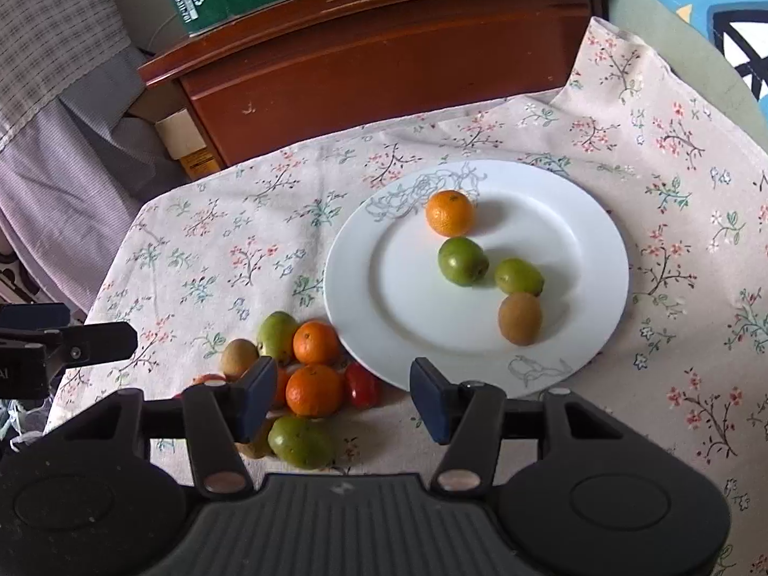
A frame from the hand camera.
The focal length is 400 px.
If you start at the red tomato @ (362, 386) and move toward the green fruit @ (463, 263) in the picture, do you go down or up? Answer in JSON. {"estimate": "up"}
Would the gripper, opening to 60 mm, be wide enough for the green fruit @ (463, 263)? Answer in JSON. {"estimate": true}
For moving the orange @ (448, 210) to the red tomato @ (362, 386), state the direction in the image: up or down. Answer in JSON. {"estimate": "down"}
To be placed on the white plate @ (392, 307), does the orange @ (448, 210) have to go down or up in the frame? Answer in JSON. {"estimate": "down"}
